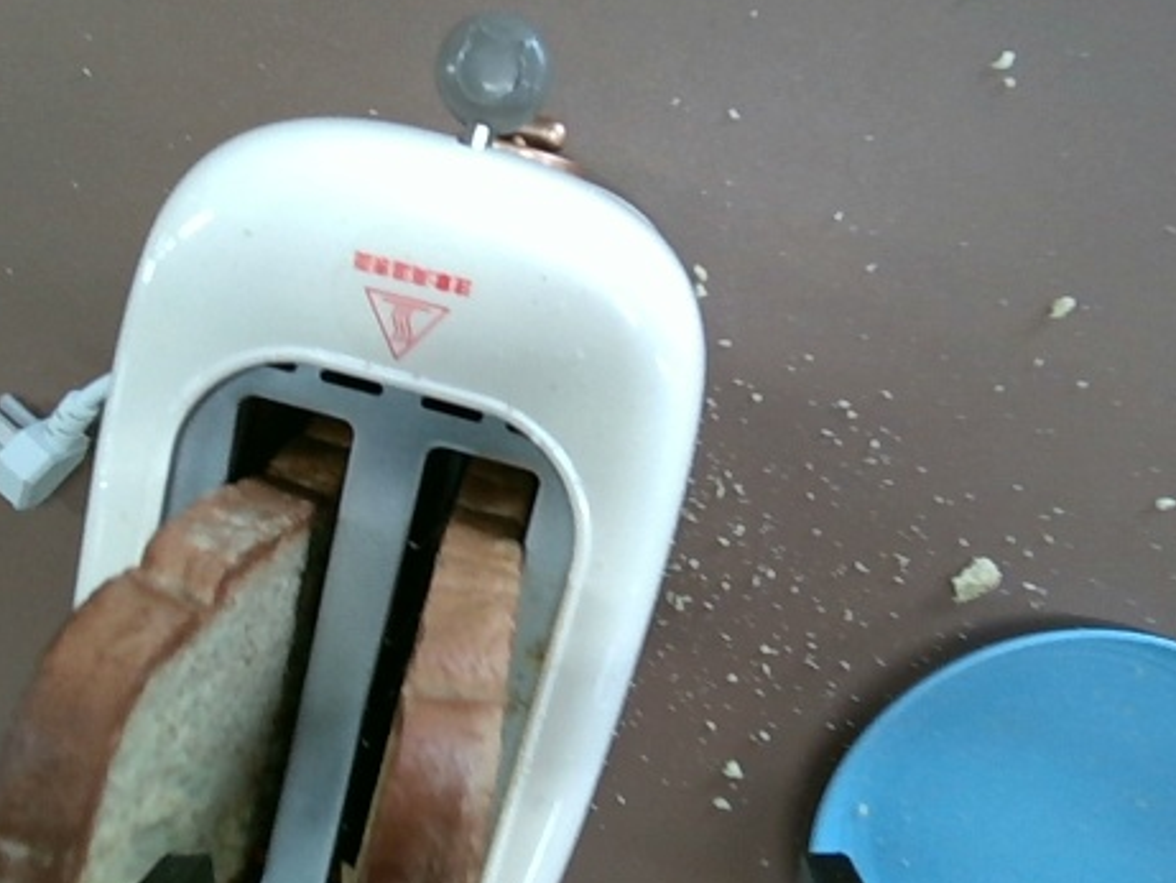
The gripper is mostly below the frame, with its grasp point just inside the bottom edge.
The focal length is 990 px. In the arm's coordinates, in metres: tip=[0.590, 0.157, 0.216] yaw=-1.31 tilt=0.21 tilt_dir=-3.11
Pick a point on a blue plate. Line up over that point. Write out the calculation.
Blue plate: at (1082, 820)
Going straight down, the gripper lands at: (538, 699)
Error right in the picture ≈ 0.206 m
Error up in the picture ≈ -0.137 m
Picture right, in the arm's axes = (cos(yaw), sin(yaw)) = (cos(-1.31), sin(-1.31)) = (0.258, -0.966)
Picture up, in the arm's axes = (-sin(yaw), cos(yaw)) = (0.966, 0.258)
Move = error right * picture right + error up * picture up = 0.206 * (0.258, -0.966) + (-0.137) * (0.966, 0.258) = (-0.079, -0.234) m
New position = tip + move = (0.590, 0.157) + (-0.079, -0.234) = (0.511, -0.077) m
Distance to move = sqrt((-0.079)^2 + (-0.234)^2) = 0.247 m
Lined up to begin with (within 0.02 m)? 0.247 >= 0.02, so no
